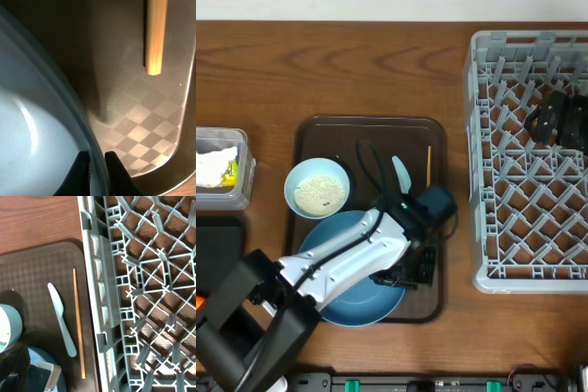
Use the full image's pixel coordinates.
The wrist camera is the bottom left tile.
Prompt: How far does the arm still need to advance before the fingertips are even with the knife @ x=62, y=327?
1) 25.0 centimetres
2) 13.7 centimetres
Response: 1)

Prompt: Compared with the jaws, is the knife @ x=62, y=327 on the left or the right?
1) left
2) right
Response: 1)

